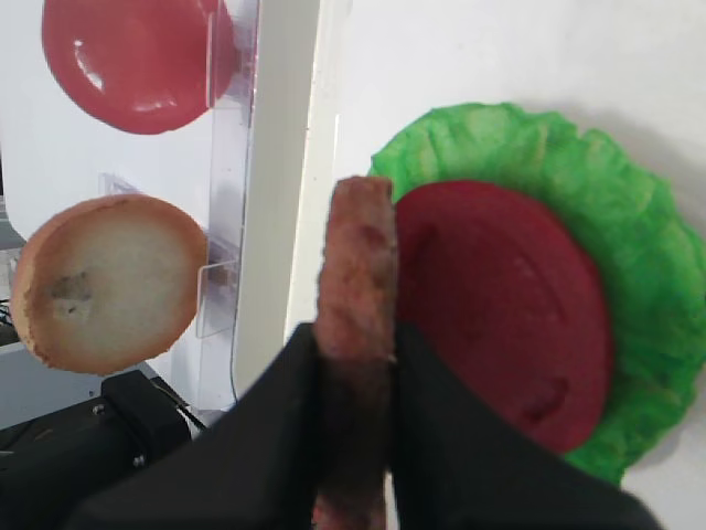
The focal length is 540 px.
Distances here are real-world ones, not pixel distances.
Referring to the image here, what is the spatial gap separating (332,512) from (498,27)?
0.146 m

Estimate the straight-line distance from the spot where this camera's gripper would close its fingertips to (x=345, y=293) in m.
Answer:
0.030

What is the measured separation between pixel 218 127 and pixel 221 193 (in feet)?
0.119

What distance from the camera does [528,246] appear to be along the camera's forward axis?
14.0cm

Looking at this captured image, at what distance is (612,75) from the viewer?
0.148 metres

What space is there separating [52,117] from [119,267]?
10.84 inches

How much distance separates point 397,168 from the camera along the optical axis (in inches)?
7.02

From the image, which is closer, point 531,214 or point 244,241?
point 531,214

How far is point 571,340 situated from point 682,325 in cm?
2.4

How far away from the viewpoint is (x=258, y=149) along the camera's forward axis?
240 millimetres

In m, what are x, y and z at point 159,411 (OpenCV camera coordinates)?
(-0.157, 0.130, 0.432)

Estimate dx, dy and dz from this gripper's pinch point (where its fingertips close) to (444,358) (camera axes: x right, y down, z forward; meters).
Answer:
(0.028, 0.009, 0.044)

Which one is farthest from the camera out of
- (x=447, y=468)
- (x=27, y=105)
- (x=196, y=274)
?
(x=27, y=105)

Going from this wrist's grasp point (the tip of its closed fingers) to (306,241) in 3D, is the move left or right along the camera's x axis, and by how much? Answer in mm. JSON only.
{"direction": "left", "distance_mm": 24}

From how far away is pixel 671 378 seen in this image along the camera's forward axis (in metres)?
0.129

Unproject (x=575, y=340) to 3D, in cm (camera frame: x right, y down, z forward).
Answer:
(5.5, 2.3, 13.6)

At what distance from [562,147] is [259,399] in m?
0.101

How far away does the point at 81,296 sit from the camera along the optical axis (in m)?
0.264

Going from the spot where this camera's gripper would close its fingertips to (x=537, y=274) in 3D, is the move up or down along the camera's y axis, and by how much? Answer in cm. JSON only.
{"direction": "up", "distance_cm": 1.8}

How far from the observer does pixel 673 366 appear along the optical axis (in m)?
0.128

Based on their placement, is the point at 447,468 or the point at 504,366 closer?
the point at 447,468

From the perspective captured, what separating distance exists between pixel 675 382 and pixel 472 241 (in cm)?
5.9

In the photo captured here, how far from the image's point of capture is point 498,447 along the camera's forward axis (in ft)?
0.231

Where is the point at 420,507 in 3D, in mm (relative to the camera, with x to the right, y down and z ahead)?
(9, 36, 75)

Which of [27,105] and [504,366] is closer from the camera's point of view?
[504,366]

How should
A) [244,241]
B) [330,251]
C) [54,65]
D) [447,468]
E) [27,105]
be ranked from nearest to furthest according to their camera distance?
[447,468] < [330,251] < [54,65] < [244,241] < [27,105]

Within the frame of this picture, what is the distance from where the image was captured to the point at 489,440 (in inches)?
2.86
